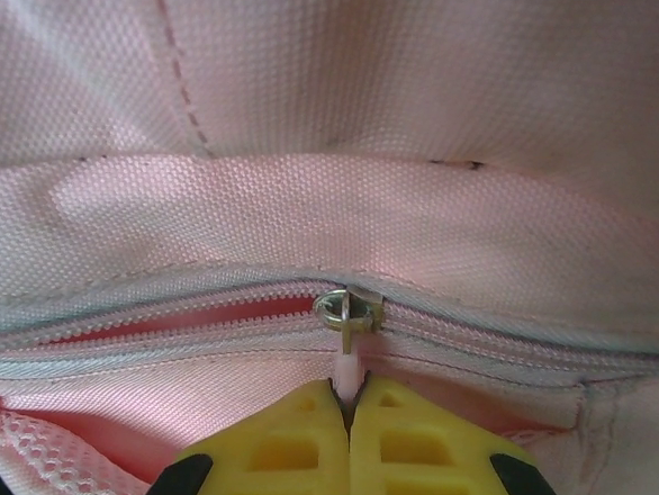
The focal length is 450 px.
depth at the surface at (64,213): 8.4 cm
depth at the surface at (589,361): 9.3 cm
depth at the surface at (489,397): 9.9 cm
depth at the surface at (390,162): 7.9 cm
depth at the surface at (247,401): 10.3 cm
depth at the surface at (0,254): 8.4 cm
